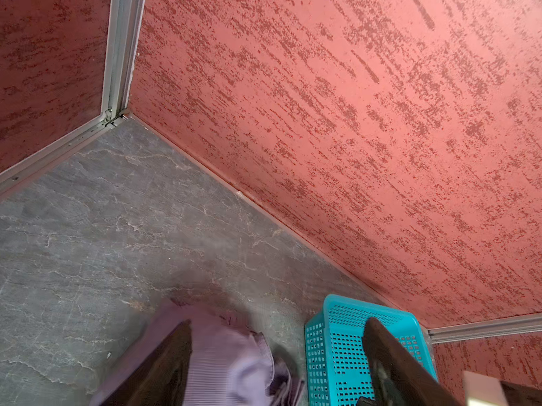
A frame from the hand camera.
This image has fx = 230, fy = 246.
Question: From this vantage point, how far off is the teal perforated basket at (321,352)? (Unit: inches) Roughly is fine. Write numbers in words.
Answer: eighteen inches

Question: Is point (320,195) less than 40 inches away from where the picture was taken?
Answer: yes

Question: Point (348,106) or point (144,180): which one is nearer the camera?
Answer: point (348,106)

Question: How far into the scene is point (253,291), counting from the camera? (Unit: inches) Roughly is fine. Write numbers in words.
Answer: nineteen inches

Question: How far off is point (382,139) from whoever took this picture? (Unit: inches) Roughly is fine. Write numbers in words.
Answer: seventeen inches

